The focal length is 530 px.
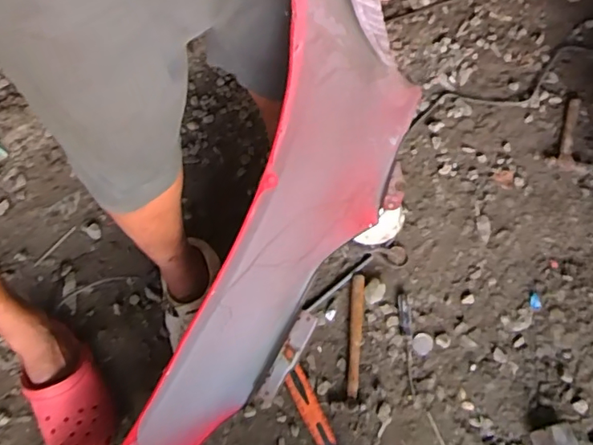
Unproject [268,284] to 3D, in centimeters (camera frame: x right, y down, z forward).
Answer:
(-4.7, 10.4, 89.5)

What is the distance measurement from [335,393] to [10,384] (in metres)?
0.58

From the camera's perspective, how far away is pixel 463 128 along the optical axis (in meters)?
1.17

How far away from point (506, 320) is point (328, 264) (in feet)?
1.18

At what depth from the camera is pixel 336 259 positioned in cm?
106.0

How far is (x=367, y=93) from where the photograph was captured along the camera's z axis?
2.750ft

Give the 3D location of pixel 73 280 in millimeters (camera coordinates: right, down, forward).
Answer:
(-425, 111, 1033)

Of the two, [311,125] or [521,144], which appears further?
[521,144]

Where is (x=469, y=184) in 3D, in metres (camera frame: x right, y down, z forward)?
(0.365, -0.081, 1.120)

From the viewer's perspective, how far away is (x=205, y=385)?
2.939 feet

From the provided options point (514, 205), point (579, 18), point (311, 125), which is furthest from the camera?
point (579, 18)

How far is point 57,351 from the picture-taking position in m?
0.91

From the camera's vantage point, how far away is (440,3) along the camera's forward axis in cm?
127.9

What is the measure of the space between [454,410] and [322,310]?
0.980ft

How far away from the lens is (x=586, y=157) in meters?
1.15

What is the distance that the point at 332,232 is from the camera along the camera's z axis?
3.083 ft

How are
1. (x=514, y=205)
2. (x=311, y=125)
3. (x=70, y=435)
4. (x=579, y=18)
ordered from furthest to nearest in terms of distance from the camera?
(x=579, y=18) > (x=514, y=205) > (x=70, y=435) > (x=311, y=125)

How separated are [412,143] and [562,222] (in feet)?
1.14

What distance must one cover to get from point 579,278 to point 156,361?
835 millimetres

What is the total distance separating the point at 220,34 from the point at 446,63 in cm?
69.1

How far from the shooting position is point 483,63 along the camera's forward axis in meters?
1.22

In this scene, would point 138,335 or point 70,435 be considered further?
point 138,335
